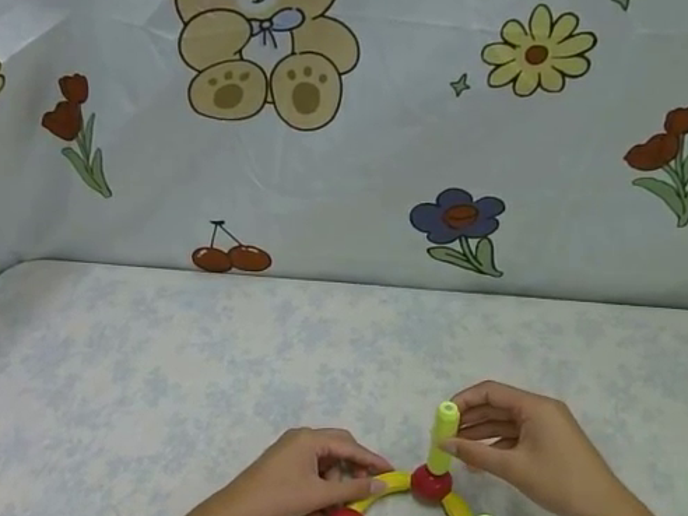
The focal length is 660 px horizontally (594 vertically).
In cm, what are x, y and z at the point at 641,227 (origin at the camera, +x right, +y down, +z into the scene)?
(31.4, -3.6, 70.6)

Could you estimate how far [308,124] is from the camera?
2.160ft

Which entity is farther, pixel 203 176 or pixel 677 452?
pixel 203 176

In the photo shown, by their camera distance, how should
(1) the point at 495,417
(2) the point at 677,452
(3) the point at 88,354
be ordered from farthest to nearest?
(3) the point at 88,354 → (2) the point at 677,452 → (1) the point at 495,417

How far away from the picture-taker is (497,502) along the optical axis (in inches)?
22.45

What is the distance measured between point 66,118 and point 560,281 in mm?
591

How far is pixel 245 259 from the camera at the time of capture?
0.78 meters

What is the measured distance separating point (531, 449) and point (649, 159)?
0.35m

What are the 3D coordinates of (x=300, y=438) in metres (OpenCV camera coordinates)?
(-0.037, 0.167, 0.540)

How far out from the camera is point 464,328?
2.402 ft

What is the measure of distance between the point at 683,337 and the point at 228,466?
50.9 cm

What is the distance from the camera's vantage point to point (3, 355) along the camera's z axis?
68.6cm

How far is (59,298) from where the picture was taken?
2.497 feet

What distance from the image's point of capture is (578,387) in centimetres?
66.5

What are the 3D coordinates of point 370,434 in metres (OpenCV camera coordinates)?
(0.025, 0.185, 0.614)

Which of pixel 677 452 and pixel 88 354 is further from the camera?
pixel 88 354

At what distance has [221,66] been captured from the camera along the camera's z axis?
0.62 m

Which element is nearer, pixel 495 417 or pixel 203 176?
pixel 495 417

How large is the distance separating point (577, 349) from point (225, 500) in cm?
41.3

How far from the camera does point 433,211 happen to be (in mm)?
705

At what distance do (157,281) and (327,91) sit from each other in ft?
1.10

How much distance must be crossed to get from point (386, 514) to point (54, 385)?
1.187 ft

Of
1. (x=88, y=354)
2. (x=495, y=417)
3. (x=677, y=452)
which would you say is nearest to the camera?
(x=495, y=417)
